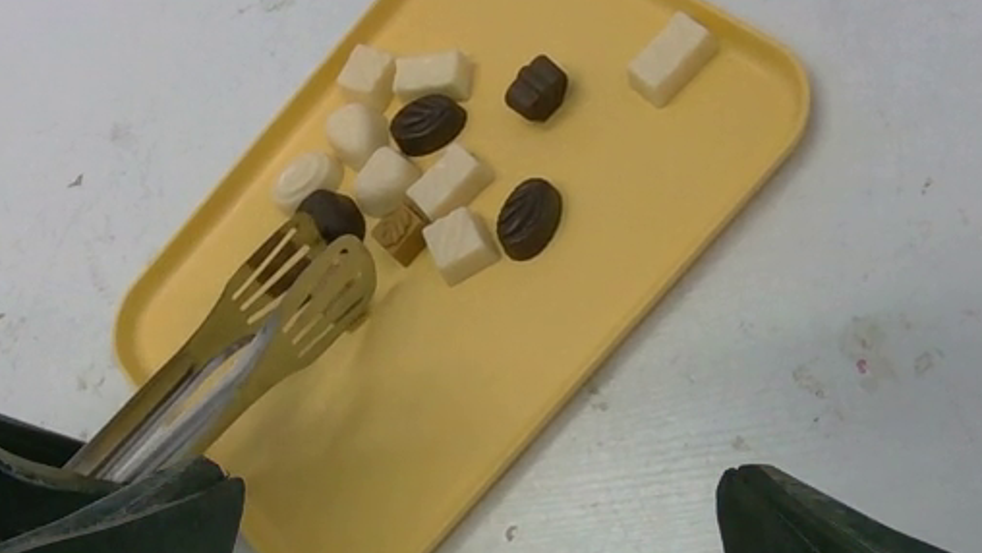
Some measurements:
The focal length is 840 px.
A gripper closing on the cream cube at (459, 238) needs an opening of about 27 millimeters.
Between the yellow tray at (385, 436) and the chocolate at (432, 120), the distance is 147 millimeters.
